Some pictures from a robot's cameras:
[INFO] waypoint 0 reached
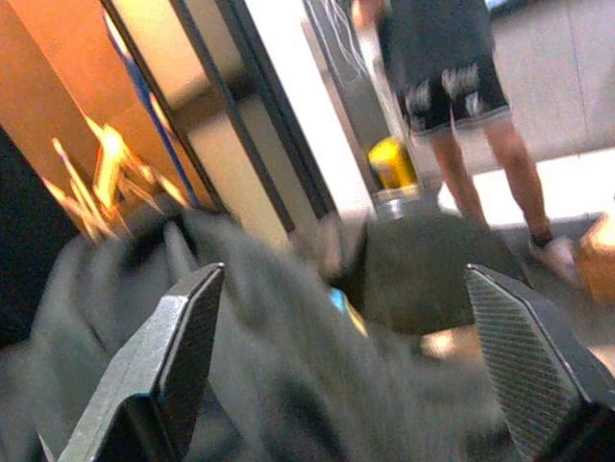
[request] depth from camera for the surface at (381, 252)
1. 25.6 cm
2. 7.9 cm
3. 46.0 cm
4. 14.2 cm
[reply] 3
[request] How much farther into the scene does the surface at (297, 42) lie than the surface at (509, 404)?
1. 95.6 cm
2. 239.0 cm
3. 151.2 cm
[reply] 1
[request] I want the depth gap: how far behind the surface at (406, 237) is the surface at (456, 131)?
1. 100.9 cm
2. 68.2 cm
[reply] 2
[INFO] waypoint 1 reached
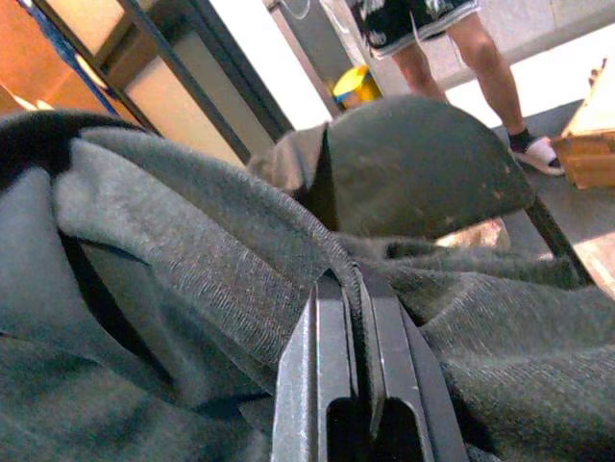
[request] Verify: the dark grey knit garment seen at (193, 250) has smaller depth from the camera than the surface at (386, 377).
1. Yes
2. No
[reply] 2
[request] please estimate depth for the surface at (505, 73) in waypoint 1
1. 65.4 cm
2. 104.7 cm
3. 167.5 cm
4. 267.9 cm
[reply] 2
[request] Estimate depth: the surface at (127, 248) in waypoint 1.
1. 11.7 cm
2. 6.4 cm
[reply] 1
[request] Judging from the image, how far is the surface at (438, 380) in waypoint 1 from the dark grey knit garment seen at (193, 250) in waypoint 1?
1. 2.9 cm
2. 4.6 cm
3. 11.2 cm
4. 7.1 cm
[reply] 4
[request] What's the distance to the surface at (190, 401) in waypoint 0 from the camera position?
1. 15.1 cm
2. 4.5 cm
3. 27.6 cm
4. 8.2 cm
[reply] 4
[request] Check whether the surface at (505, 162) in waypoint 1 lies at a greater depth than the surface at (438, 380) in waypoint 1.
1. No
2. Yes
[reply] 2
